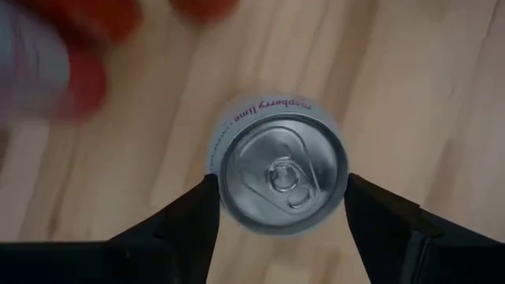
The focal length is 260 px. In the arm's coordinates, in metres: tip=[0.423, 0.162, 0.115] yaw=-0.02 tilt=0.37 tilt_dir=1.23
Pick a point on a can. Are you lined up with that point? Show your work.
Can: at (278, 162)
Going straight down, the gripper lands at: (277, 188)
Error right in the image ≈ 0.001 m
Error up in the image ≈ 0.011 m
Image right, in the arm's axes = (cos(yaw), sin(yaw)) = (cos(-0.02), sin(-0.02)) = (1.000, -0.020)
Image up, in the arm's axes = (-sin(yaw), cos(yaw)) = (0.020, 1.000)
Move = error right · image right + error up · image up = 0.001 · (1.000, -0.020) + 0.011 · (0.020, 1.000) = (0.001, 0.011) m
New position = tip + move = (0.423, 0.162) + (0.001, 0.011) = (0.424, 0.173) m
Length of the move = √(0.001² + 0.011²) = 0.011 m
Lined up (within 0.02 m)? 0.011 < 0.02, so yes
